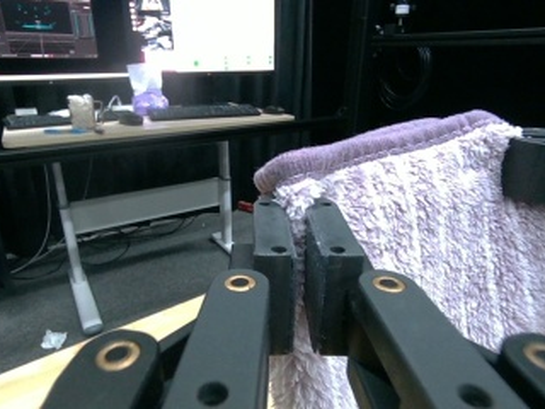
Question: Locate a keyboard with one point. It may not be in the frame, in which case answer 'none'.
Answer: 203,111

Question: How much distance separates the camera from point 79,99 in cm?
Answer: 110.6 cm

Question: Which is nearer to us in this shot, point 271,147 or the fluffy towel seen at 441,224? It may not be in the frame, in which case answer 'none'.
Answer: the fluffy towel seen at 441,224

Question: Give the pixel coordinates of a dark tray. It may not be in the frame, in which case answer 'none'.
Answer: none

